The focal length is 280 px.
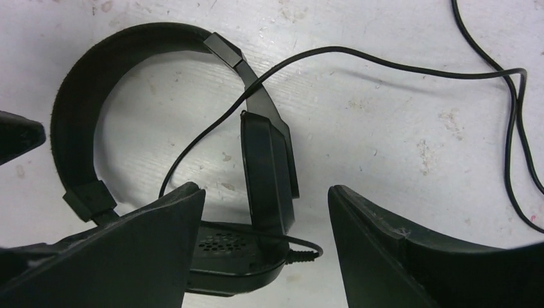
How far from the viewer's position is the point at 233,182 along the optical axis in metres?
0.227

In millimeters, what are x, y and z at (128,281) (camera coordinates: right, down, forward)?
(-36, 33, 71)

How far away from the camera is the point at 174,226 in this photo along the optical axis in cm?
10.5

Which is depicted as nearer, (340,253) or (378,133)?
(340,253)

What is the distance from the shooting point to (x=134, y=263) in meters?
0.074

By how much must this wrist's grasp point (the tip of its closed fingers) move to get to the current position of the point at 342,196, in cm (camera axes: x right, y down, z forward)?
(3.5, 0.0, -2.8)

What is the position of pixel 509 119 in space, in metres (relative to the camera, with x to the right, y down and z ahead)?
(0.188, -0.027, 0.216)

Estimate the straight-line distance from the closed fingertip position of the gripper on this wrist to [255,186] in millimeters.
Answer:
7

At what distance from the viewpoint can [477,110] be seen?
21.6cm

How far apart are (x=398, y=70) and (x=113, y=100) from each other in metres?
0.224

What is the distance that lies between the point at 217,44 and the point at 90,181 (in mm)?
142

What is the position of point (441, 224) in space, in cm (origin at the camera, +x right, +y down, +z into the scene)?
(14.2, 5.9, 22.9)

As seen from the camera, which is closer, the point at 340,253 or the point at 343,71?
the point at 340,253

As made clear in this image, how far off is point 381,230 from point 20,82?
0.280 m

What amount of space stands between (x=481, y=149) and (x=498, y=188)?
3.7 centimetres

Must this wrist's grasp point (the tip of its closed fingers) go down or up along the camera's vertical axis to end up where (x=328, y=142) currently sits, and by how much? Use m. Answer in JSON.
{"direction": "up", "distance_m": 0.027}

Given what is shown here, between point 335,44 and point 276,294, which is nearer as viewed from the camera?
point 335,44

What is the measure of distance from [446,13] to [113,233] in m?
0.253

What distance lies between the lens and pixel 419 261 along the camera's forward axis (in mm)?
61

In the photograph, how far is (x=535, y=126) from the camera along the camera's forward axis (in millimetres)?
216

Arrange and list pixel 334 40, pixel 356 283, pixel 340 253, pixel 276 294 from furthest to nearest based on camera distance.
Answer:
pixel 276 294 > pixel 334 40 > pixel 340 253 > pixel 356 283

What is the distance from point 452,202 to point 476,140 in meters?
0.053

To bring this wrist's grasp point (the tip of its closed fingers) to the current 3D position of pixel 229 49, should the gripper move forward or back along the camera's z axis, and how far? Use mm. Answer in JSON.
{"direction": "forward", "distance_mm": 23}

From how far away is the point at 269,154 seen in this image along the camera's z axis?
0.512 ft

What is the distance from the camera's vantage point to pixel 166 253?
97 mm

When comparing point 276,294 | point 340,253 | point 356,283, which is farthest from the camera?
point 276,294

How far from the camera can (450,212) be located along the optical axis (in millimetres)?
227
